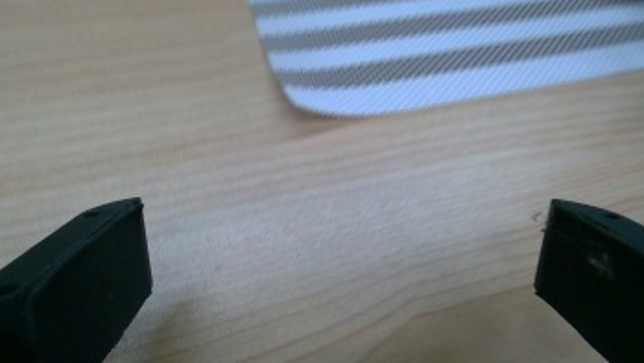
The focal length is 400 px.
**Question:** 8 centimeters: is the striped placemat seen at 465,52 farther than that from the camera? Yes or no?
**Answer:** Yes.

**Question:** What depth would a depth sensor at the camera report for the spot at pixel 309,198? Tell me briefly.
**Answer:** 12.4 centimeters or so.

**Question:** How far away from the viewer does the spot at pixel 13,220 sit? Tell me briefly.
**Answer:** Looks like 11.0 centimeters.

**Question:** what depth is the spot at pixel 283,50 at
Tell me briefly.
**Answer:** Somewhere near 15.3 centimeters.

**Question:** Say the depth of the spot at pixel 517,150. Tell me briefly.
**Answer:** Its depth is about 14.3 centimeters.

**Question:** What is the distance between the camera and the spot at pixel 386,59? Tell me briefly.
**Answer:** 15.6 centimeters.

